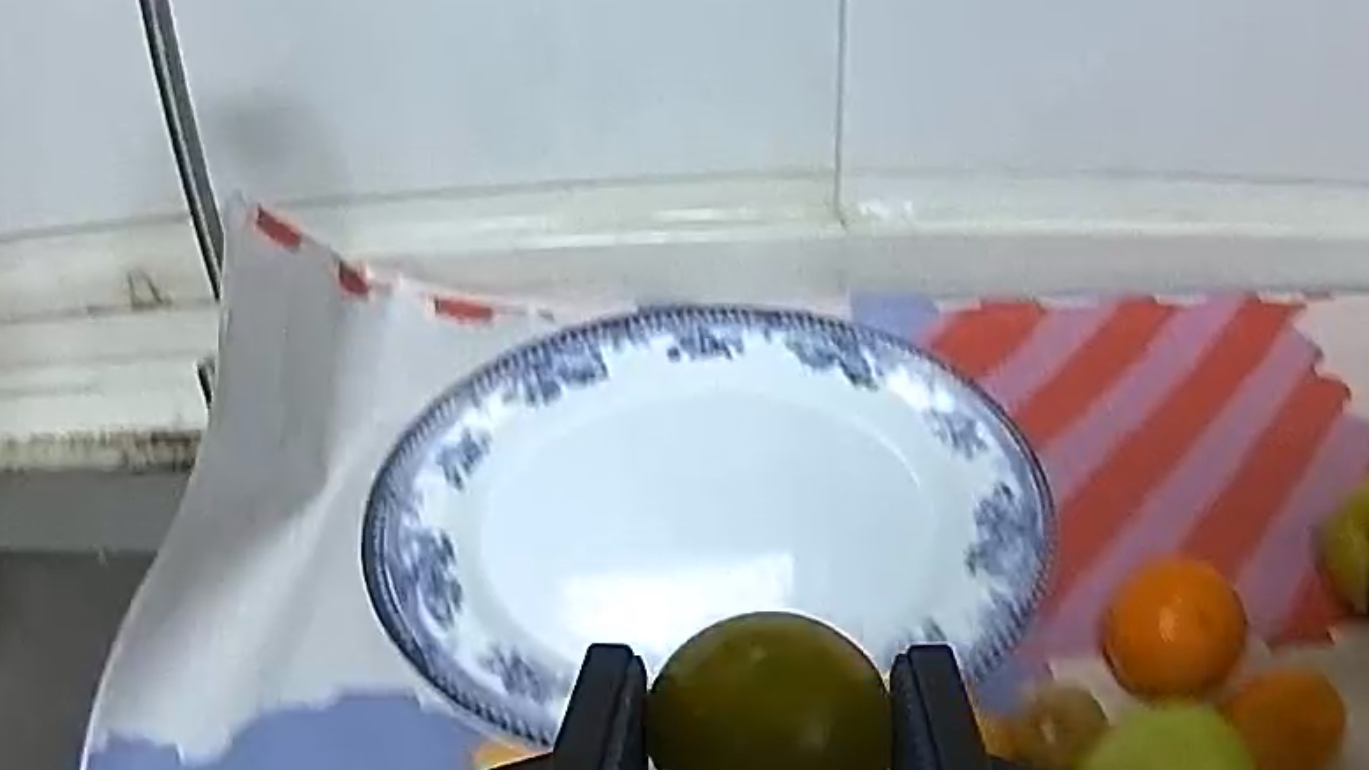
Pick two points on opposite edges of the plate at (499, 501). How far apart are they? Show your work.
True size: about 22.0 cm
Opposite edges: (361, 560), (1034, 458)
Size in pixels = sqrt((1034 - 361)^2 + (560 - 458)^2) = 681 px
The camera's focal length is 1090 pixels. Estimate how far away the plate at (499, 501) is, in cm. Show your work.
Depth = focal length * true size / size in pixels = 1090 * 22.0 / 681 = 35.2 cm
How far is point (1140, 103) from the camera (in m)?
0.415
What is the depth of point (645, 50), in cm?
39.4
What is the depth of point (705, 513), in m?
0.351
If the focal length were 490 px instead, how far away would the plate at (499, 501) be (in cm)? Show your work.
Depth = focal length * true size / size in pixels = 490 * 22.0 / 681 = 15.8 cm
